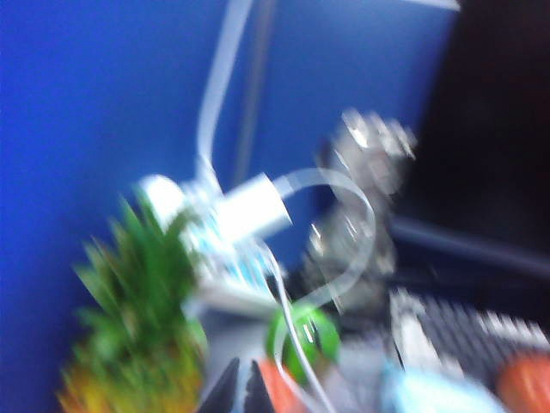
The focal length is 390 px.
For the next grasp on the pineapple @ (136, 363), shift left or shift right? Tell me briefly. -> My answer: left.
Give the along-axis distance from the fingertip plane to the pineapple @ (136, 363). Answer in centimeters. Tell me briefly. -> Around 11.0 centimetres forward.
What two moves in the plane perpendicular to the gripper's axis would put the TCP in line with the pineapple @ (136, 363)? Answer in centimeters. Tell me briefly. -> Move 8.8 centimetres left and 13.4 centimetres down.
